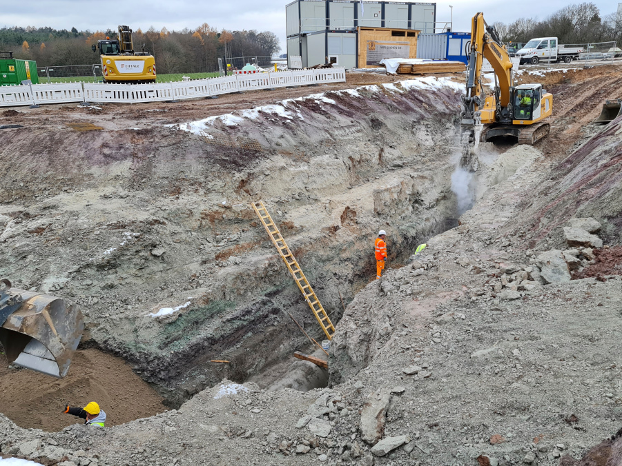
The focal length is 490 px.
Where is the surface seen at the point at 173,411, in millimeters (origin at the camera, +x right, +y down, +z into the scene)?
(-1922, 2522, 7050)

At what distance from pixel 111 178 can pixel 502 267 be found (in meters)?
9.80

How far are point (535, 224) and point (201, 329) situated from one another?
7.42 m

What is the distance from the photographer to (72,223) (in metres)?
11.2

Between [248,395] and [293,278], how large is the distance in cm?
515

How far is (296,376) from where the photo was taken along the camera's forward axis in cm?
1066

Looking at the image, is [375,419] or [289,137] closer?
[375,419]

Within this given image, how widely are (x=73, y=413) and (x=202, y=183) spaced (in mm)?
6974

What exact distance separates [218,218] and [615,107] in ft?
53.2

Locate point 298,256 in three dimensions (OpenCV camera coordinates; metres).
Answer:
(-0.31, 0.62, 12.71)

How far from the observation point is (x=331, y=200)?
14527mm

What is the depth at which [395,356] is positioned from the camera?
265 inches

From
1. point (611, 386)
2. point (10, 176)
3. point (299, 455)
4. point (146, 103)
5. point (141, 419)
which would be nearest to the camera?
point (611, 386)

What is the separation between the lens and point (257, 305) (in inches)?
449

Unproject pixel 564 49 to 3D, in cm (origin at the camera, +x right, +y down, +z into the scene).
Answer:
(1969, -1426, 3663)

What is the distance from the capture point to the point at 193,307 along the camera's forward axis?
1044cm

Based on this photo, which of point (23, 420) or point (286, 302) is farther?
point (286, 302)

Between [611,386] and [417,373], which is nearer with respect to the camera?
[611,386]

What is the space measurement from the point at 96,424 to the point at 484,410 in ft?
18.2

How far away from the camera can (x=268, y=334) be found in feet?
37.5

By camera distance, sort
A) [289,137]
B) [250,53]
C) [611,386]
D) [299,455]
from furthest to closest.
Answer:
[250,53]
[289,137]
[299,455]
[611,386]

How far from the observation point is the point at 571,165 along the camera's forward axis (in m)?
13.3

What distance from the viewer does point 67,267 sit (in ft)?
34.1
